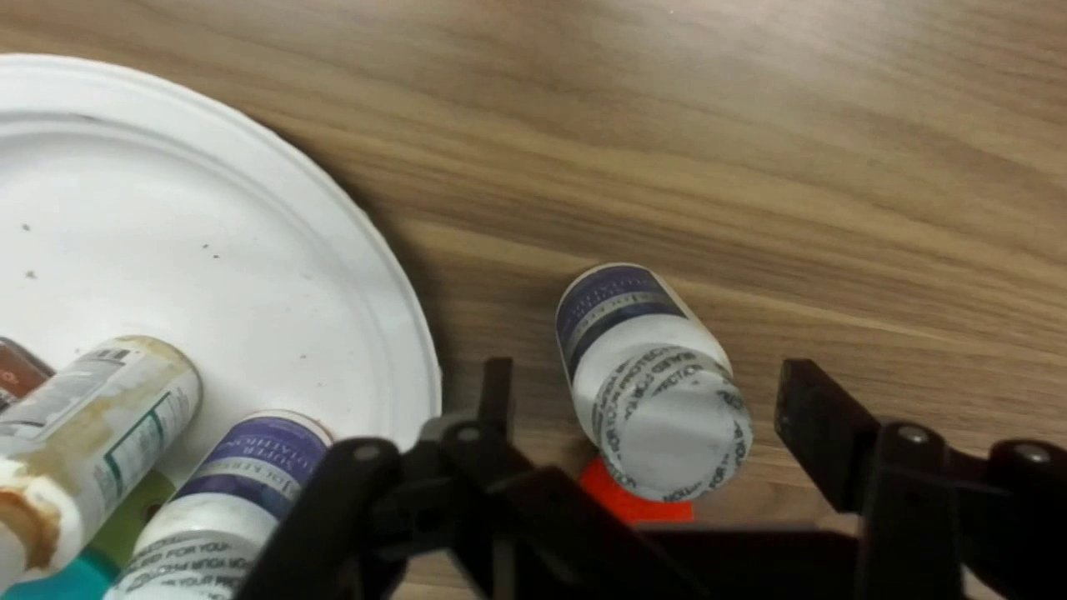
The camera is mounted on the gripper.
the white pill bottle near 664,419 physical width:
4.4 cm
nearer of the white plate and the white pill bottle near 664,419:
The white pill bottle
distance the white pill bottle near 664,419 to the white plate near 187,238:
17.0 cm
